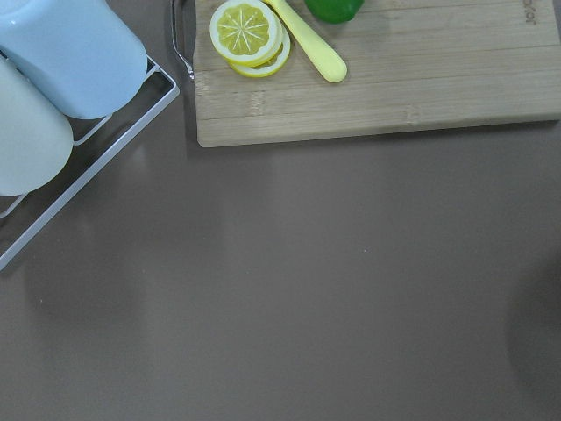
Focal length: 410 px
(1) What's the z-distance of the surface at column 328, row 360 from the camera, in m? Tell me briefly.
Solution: I'd say 0.341 meters.
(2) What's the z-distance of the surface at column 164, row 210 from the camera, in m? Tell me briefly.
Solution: I'd say 0.358 meters.
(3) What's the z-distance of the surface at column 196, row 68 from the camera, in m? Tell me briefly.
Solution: I'd say 0.358 meters.
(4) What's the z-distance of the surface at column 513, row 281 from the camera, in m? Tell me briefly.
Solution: I'd say 0.350 meters.
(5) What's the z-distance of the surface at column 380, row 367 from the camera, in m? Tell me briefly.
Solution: I'd say 0.340 meters.
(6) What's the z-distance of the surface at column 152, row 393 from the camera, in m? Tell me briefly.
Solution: I'd say 0.338 meters.
